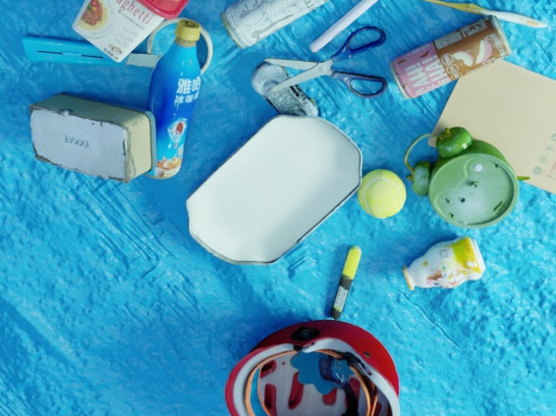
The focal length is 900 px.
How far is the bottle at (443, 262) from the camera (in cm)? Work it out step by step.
Edge pixels: (405, 279), (480, 253)
True size ≈ 11.0 cm
Size in pixels = √((480 − 405)² + (279 − 253)²) = 79 px
Distance = focal length × true size ÷ size in pixels = 900 × 11.0 ÷ 79 = 125.3 cm
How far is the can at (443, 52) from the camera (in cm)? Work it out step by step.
Edge pixels: (396, 82), (503, 32)
True size ≈ 15.0 cm
Size in pixels = √((503 − 396)² + (82 − 32)²) = 118 px
Distance = focal length × true size ÷ size in pixels = 900 × 15.0 ÷ 118 = 114.4 cm
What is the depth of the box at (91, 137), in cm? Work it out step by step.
Edge pixels: (29, 124), (153, 151)
True size ≈ 16.4 cm
Size in pixels = √((153 − 29)² + (151 − 124)²) = 127 px
Distance = focal length × true size ÷ size in pixels = 900 × 16.4 ÷ 127 = 116.2 cm
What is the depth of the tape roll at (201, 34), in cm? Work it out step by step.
Edge pixels: (149, 36), (212, 59)
True size ≈ 8.9 cm
Size in pixels = √((212 − 149)² + (59 − 36)²) = 67 px
Distance = focal length × true size ÷ size in pixels = 900 × 8.9 ÷ 67 = 119.6 cm
